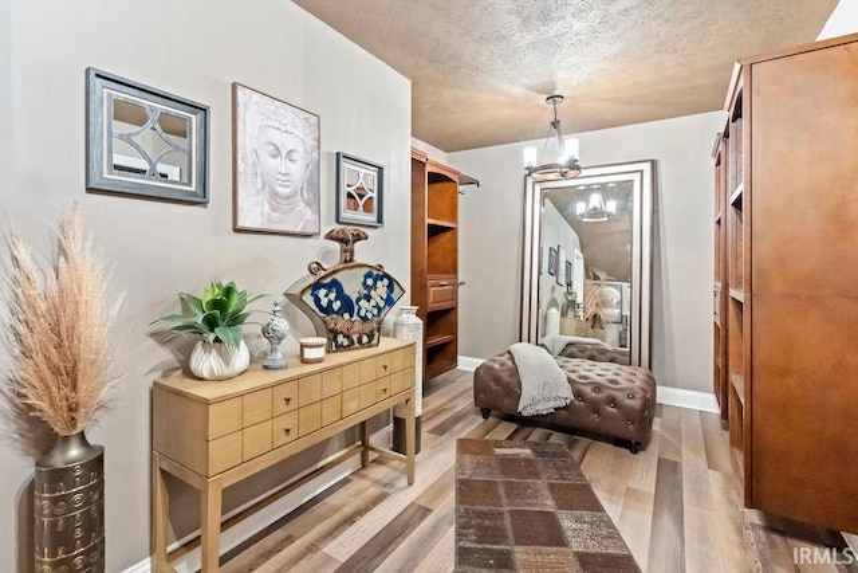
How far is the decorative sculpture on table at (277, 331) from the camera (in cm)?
161.0
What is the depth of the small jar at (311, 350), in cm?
173.3
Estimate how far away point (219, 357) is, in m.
1.436
